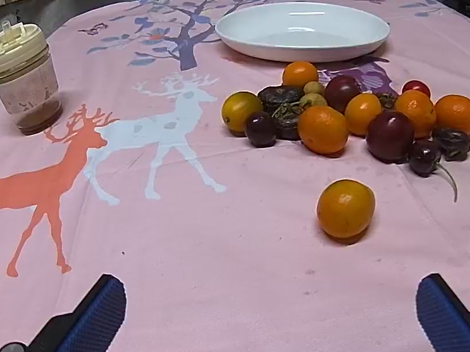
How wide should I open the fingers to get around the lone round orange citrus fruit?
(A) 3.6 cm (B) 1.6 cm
A
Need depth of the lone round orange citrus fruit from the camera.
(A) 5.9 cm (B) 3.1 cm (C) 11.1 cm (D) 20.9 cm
D
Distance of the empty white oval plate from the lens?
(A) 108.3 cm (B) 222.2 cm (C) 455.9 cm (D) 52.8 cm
D
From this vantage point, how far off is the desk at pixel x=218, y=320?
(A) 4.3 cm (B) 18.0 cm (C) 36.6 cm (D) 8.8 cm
B
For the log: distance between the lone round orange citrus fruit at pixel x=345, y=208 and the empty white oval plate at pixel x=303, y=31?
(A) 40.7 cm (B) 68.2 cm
A
